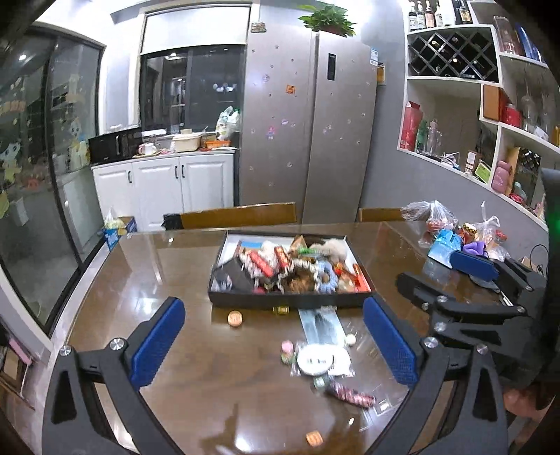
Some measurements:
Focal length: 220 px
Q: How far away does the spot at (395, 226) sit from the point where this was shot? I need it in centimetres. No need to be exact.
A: about 72 centimetres
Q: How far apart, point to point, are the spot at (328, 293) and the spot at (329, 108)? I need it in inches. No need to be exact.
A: about 49 inches
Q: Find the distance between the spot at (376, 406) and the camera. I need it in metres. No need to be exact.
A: about 0.21 metres
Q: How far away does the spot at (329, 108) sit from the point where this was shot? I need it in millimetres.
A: about 1182 millimetres
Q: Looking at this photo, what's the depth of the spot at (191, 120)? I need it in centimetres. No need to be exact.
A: about 179 centimetres
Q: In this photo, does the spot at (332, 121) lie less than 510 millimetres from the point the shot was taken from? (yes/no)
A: no
